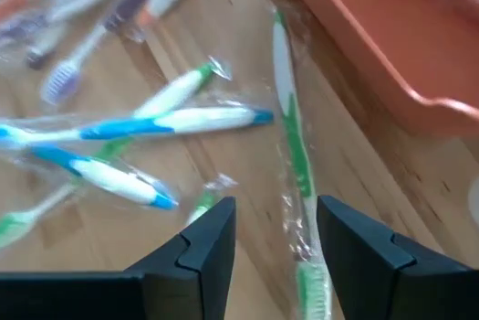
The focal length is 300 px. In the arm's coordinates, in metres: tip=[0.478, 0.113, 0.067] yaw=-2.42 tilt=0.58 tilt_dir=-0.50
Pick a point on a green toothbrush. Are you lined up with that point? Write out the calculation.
Green toothbrush: at (13, 227)
Spot straight below the gripper: (296, 207)
Gap right in the image ≈ -0.185 m
Gap up in the image ≈ -0.013 m
Image right, in the arm's axes = (cos(yaw), sin(yaw)) = (cos(-2.42), sin(-2.42)) = (-0.751, -0.661)
Image up, in the arm's axes = (-sin(yaw), cos(yaw)) = (0.661, -0.751)
Move = gap right · image right + gap up · image up = -0.185 · (-0.751, -0.661) + (-0.013) · (0.661, -0.751) = (0.130, 0.132) m
New position = tip + move = (0.478, 0.113) + (0.130, 0.132) = (0.608, 0.245) m
Distance to move = √(0.130² + 0.132²) = 0.185 m
Lined up (within 0.02 m)? 0.185 ≥ 0.02, so no
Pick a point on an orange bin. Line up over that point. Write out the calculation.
Orange bin: at (449, 69)
Spot straight below the gripper: (296, 207)
Gap right in the image ≈ 0.089 m
Gap up in the image ≈ 0.077 m
Image right, in the arm's axes = (cos(yaw), sin(yaw)) = (cos(-2.42), sin(-2.42)) = (-0.751, -0.661)
Image up, in the arm's axes = (-sin(yaw), cos(yaw)) = (0.661, -0.751)
Move = gap right · image right + gap up · image up = 0.089 · (-0.751, -0.661) + 0.077 · (0.661, -0.751) = (-0.016, -0.117) m
New position = tip + move = (0.478, 0.113) + (-0.016, -0.117) = (0.462, -0.004) m
Distance to move = √((-0.016)² + (-0.117)²) = 0.118 m
Lined up before the move (within 0.02 m)? 0.118 ≥ 0.02, so no
